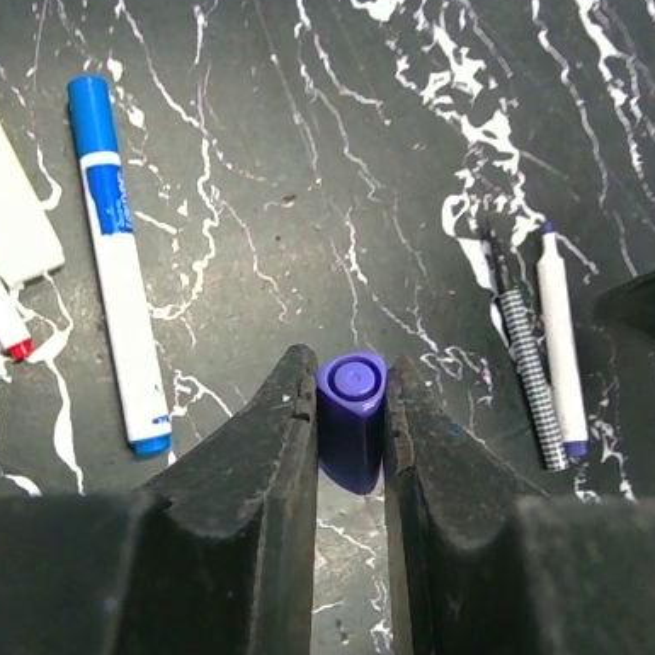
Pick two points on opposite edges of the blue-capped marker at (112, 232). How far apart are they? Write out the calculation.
Physical size ≈ 14.4 cm
Endpoints: (84, 75), (153, 455)
Size in the image = √((153 - 84)² + (455 - 75)²) = 386 px
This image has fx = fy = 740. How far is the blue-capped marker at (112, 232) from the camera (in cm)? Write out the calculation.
Distance = focal length × physical size / size in the image = 740 × 14.4 / 386 = 27.6 cm
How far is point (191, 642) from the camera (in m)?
0.048
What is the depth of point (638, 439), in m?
0.362
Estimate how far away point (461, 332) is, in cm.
33.6
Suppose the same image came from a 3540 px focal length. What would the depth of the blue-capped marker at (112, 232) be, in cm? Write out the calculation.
Distance = focal length × physical size / size in the image = 3540 × 14.4 / 386 = 132.1 cm
